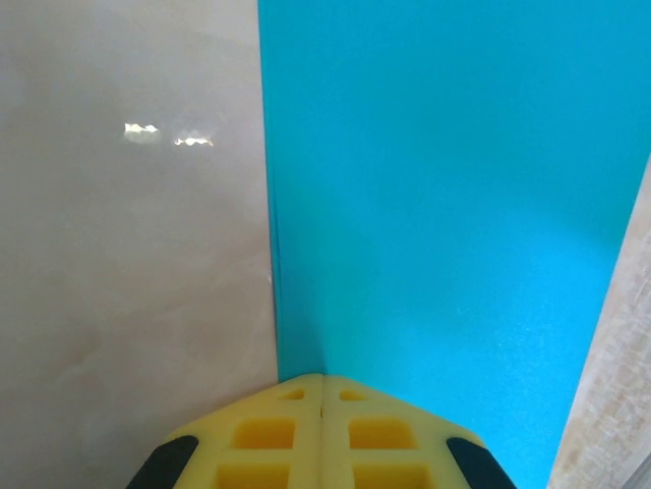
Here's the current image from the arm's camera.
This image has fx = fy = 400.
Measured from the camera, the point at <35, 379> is 0.057 m away.
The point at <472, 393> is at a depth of 0.131 m.
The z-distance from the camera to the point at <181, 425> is 0.075 m.
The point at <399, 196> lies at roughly 0.088 m from the camera.
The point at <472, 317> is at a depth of 0.118 m.
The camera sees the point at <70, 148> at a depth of 0.051 m.
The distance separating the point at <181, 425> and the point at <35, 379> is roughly 0.027 m.
